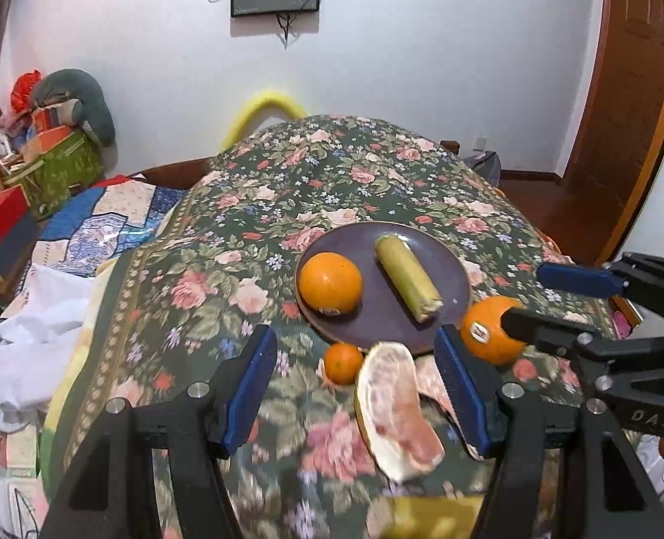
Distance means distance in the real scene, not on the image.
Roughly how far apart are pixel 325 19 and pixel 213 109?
0.695 metres

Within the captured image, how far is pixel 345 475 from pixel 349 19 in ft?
5.204

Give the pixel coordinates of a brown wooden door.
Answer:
(625, 106)

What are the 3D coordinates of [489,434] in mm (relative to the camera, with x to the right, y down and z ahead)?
(38, 42, 60)

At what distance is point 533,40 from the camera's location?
3.735 feet

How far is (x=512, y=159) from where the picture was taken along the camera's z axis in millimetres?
1771

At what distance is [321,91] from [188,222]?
44.96 inches

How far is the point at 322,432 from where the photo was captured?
213 millimetres

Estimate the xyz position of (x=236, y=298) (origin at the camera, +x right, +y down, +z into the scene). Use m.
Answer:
(-0.100, 0.031, 0.309)

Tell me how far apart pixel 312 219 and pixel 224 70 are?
1216 millimetres

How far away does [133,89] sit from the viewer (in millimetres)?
1090

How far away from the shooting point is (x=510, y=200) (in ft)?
5.435

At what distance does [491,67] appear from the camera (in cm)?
128.4

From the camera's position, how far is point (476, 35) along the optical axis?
114.9 cm

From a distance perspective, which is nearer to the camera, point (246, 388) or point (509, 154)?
point (246, 388)

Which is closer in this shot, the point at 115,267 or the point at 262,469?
the point at 262,469

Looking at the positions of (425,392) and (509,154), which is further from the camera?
(509,154)

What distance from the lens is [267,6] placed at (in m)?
0.923

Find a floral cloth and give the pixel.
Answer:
(357, 181)
